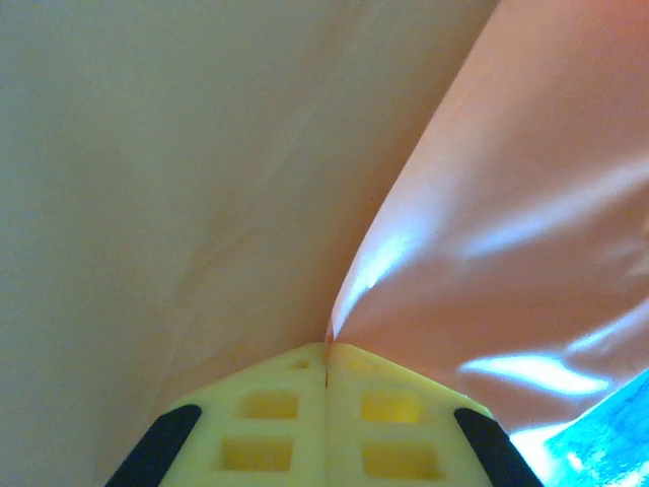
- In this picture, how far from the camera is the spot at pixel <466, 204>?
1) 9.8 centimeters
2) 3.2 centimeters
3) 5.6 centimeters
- 1
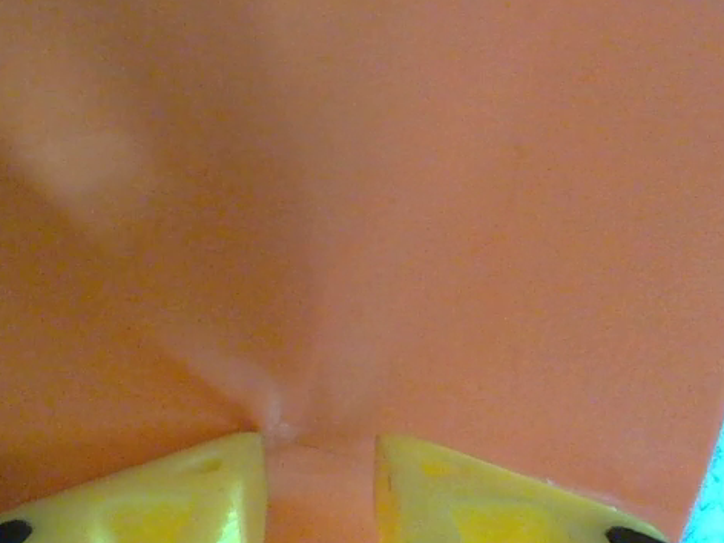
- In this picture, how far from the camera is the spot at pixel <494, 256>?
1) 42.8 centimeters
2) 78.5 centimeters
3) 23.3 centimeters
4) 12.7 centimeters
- 4
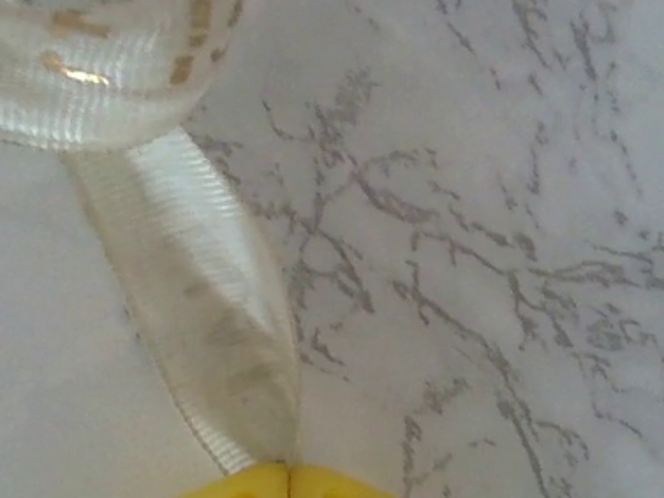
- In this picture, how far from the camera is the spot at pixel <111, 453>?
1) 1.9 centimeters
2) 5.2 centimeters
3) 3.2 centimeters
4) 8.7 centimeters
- 4
